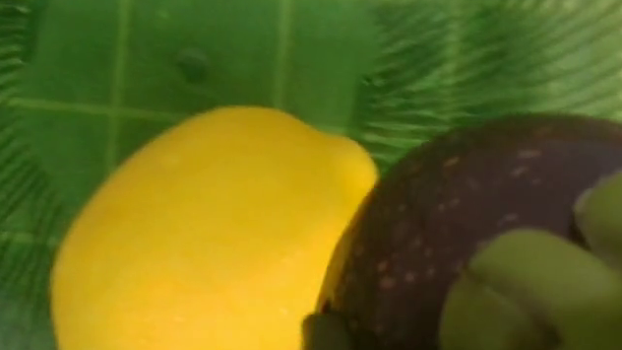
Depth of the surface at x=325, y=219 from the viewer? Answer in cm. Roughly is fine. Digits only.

20

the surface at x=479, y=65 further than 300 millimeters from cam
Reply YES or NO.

NO

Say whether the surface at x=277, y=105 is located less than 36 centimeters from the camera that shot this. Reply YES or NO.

YES

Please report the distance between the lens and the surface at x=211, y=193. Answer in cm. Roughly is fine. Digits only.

20

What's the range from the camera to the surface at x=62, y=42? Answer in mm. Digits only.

267

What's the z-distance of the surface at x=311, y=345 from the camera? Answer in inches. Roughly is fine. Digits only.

4

